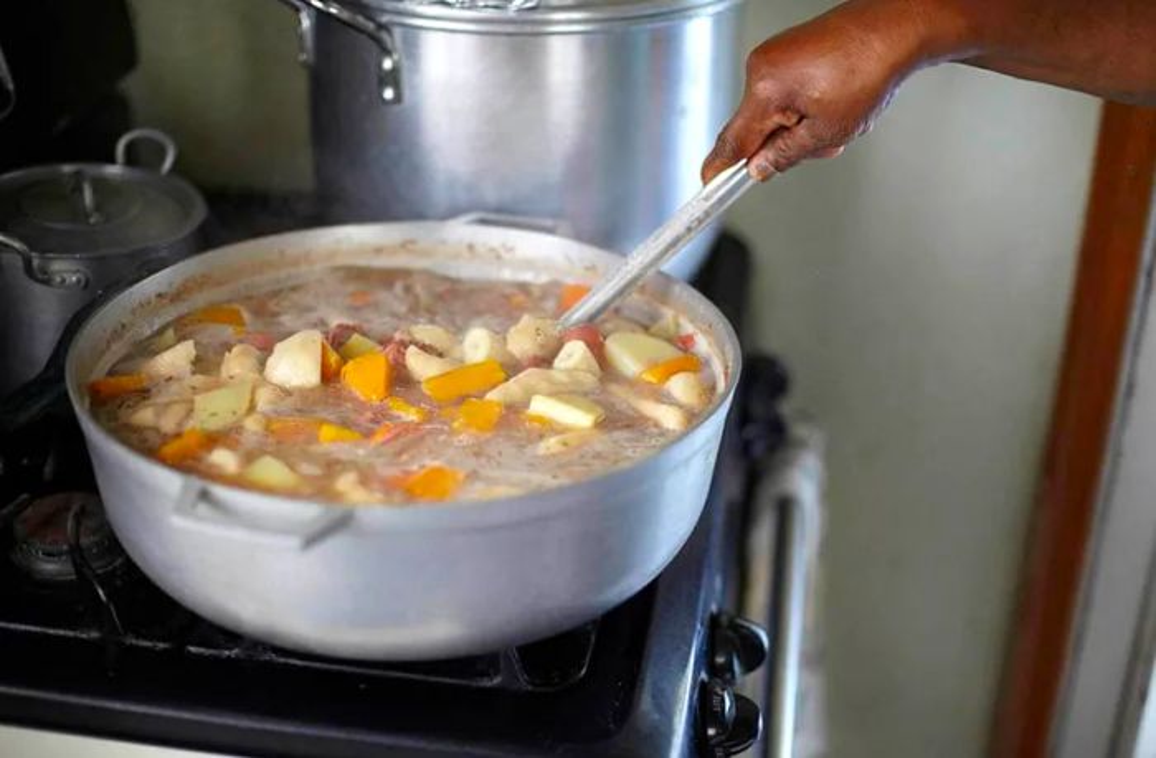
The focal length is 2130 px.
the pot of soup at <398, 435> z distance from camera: 128 cm
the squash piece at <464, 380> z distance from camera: 134 cm
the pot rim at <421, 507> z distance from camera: 112 cm
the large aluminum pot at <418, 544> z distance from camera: 113 cm
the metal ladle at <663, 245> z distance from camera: 134 cm
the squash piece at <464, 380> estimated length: 5 cm
